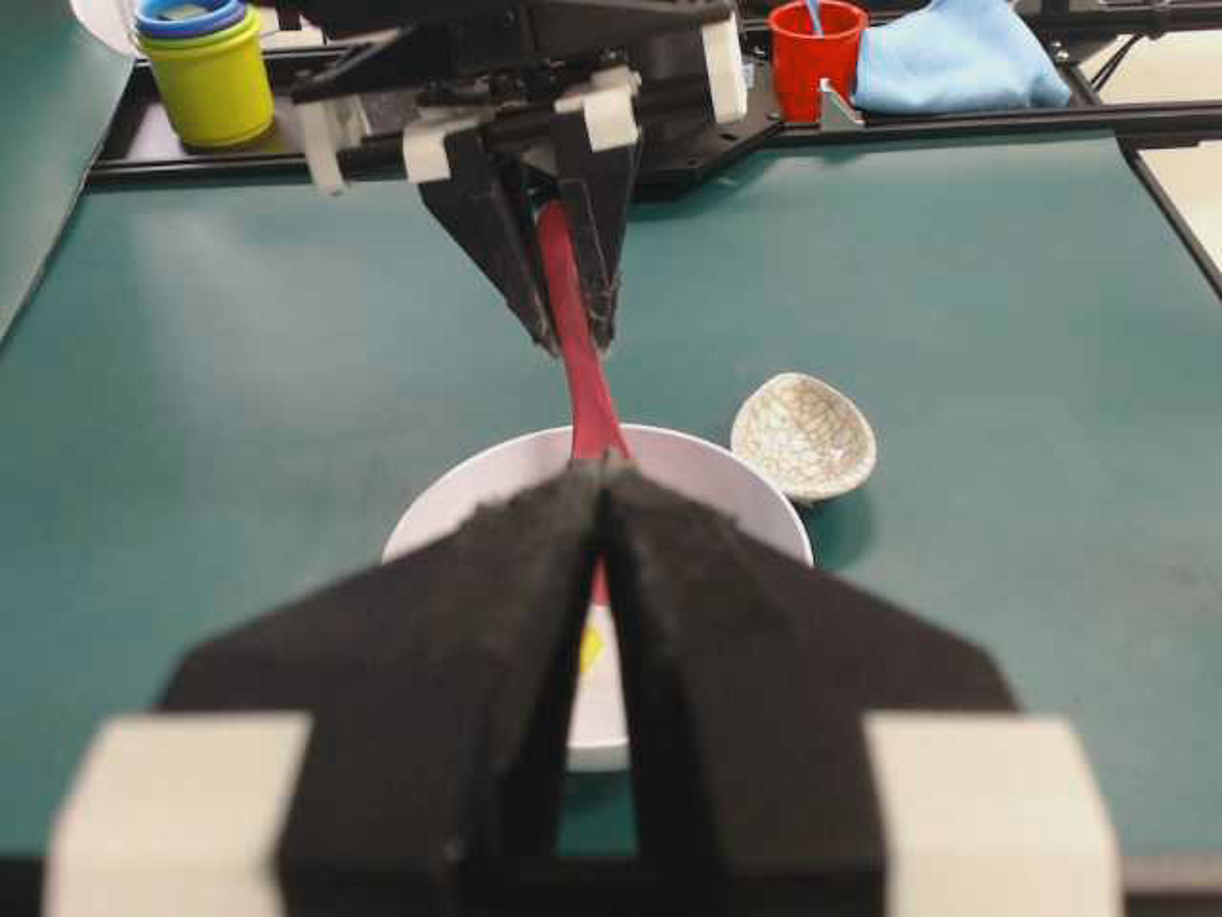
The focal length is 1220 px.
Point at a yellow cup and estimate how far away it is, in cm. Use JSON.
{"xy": [207, 83], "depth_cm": 77.0}
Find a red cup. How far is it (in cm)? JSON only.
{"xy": [818, 54], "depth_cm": 75.0}
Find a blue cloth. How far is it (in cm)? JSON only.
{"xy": [955, 62], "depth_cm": 78.8}
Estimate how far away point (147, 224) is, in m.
0.736
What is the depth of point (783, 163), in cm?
74.9
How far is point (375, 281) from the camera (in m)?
0.673
